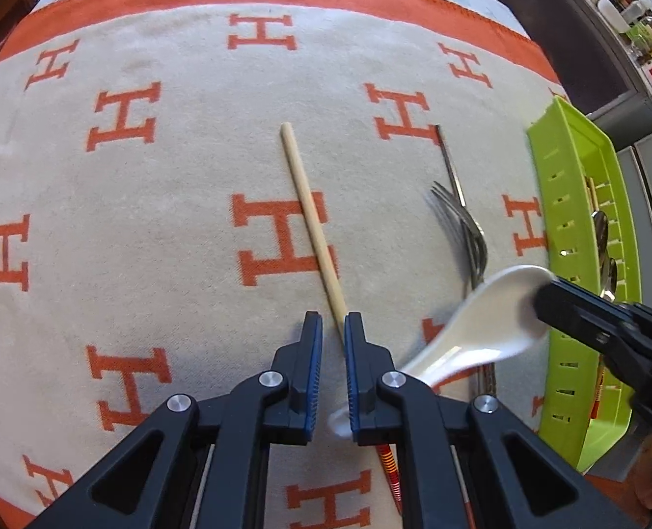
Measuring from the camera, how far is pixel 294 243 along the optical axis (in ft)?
0.474

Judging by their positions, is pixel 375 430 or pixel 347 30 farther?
pixel 347 30

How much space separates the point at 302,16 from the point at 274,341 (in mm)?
222

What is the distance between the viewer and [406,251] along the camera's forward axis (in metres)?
0.158

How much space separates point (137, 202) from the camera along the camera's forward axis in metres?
0.128

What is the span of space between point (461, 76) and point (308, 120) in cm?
14.8

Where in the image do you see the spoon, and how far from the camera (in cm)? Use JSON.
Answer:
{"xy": [480, 328], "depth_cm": 12.4}

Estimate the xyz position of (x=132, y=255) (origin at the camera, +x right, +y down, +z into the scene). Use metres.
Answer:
(-0.093, -0.002, 0.125)

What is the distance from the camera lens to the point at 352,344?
100 mm

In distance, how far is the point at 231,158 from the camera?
143mm

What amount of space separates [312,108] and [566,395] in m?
0.258

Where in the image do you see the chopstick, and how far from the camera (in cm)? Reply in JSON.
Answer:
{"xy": [311, 220], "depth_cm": 14.5}

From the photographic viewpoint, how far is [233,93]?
14.8cm

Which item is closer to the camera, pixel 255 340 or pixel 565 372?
pixel 255 340

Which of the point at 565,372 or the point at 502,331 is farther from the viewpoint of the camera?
the point at 565,372

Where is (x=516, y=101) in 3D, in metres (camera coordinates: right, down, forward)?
(0.181, -0.151, 0.212)

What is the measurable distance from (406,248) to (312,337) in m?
0.079

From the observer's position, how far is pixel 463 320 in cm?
12.6

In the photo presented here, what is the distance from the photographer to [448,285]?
162mm
